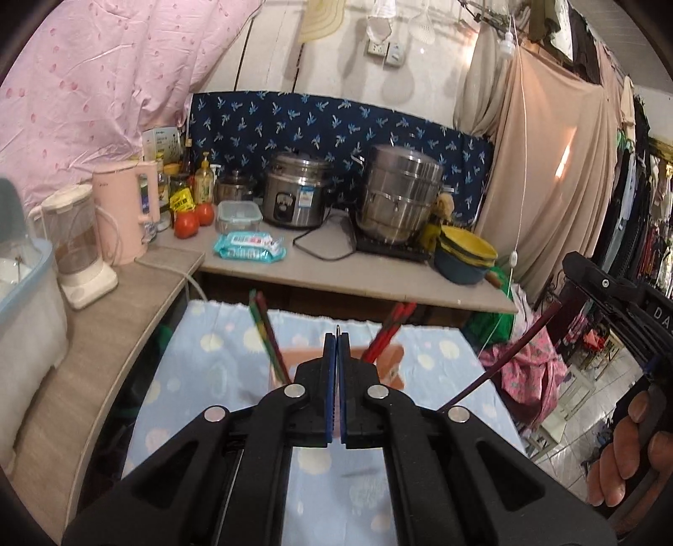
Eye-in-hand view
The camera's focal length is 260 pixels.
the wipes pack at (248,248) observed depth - 26.5 in
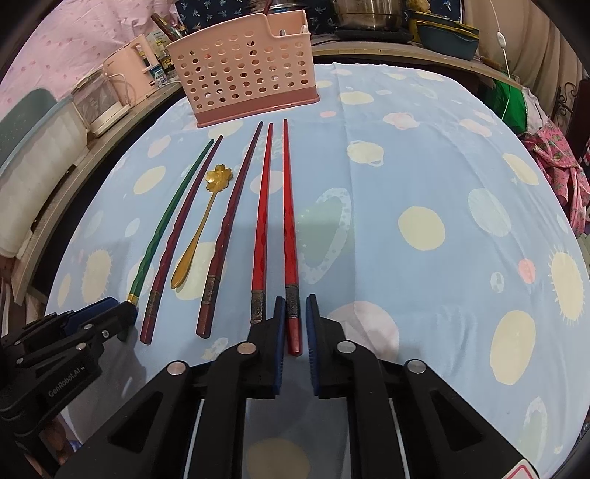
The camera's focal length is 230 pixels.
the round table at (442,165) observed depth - 6.3 in
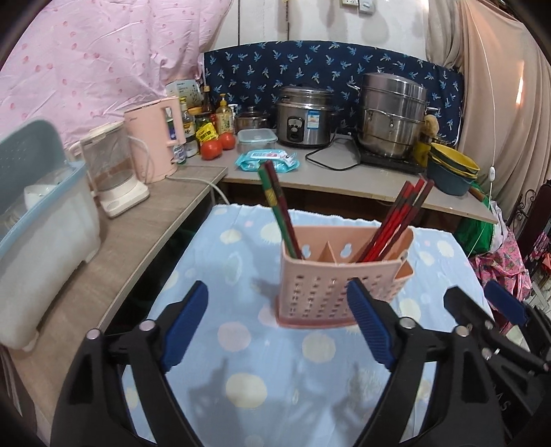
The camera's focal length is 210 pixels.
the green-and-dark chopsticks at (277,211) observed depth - 8.4 in
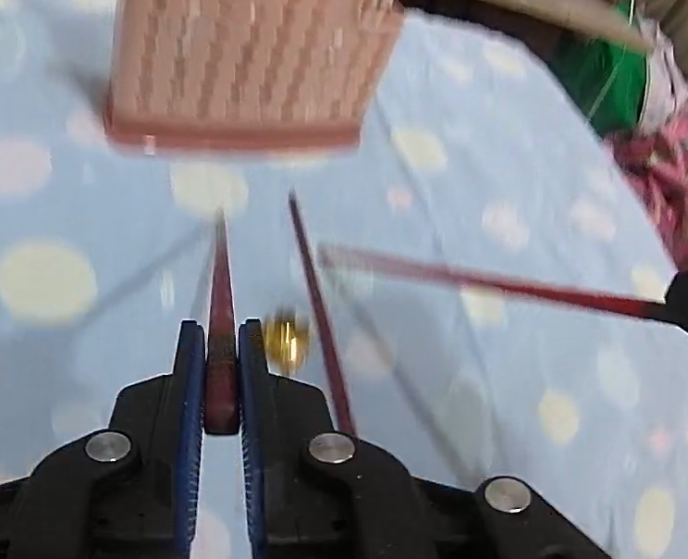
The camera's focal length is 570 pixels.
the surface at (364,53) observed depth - 13.6 in
